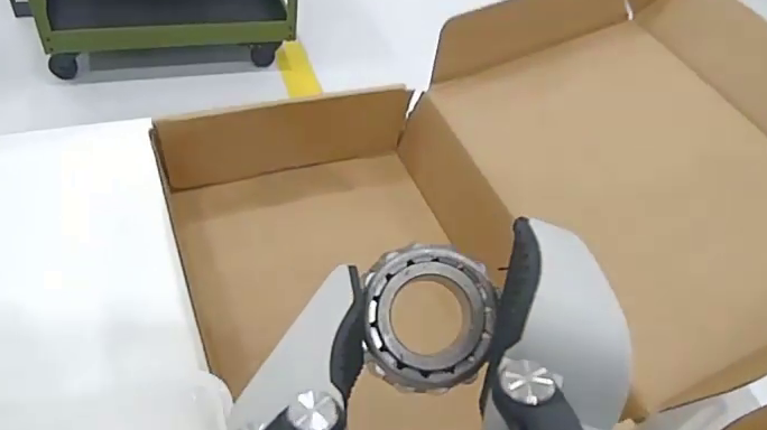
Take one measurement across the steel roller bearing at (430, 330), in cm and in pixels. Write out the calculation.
Actual size ≈ 3.3 cm
Opposite edges: (430, 244), (430, 391)
Size in the image = 391 - 244 = 147 px
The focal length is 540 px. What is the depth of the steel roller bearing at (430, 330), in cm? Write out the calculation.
Distance from the camera = focal length × actual size / size in the image = 540 × 3.3 / 147 = 12.1 cm
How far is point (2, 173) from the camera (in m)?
0.418
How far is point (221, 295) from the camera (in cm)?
37.4
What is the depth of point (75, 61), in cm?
132.9
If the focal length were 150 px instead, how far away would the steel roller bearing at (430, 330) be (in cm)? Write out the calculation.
Distance from the camera = focal length × actual size / size in the image = 150 × 3.3 / 147 = 3.4 cm
